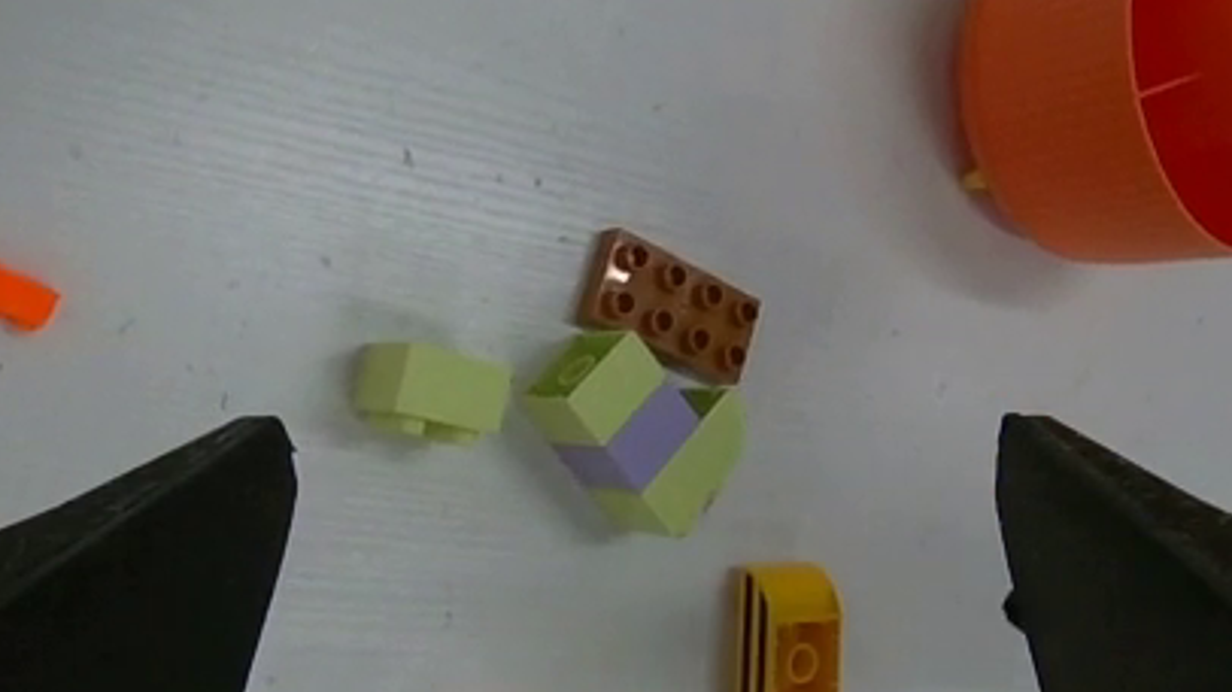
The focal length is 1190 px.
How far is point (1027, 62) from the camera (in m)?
0.45
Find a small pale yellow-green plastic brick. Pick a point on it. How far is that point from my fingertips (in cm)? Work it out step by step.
Where the fingertips would meet: at (635, 441), depth ≈ 14.9 cm
Small pale yellow-green plastic brick: at (426, 393), depth ≈ 31.7 cm
Ahead = object depth - fingertip depth = 31.7 - 14.9 = 16.8 cm
Right of the fingertips ≈ -6.2 cm
Down from the fingertips ≈ 0.6 cm
Distance = √(ahead² + right² + down²) = √(16.8² + (-6.2)² + 0.6²) = 17.9 cm
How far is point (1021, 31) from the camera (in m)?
0.45
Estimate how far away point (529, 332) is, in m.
0.37
